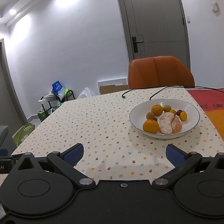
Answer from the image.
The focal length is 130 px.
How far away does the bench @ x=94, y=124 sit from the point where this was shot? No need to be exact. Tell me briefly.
45 cm from the camera.
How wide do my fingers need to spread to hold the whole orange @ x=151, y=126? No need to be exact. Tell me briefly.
Looks like 4 cm.
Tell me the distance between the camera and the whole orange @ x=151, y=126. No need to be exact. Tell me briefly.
I'd say 32 cm.
